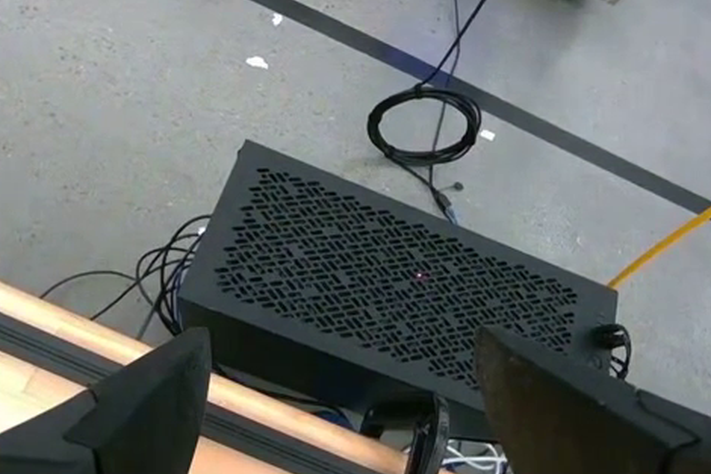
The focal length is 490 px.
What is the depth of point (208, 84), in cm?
137.5
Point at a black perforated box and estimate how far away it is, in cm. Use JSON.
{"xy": [344, 290], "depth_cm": 65.3}
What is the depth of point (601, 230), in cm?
150.1
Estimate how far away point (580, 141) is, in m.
1.580
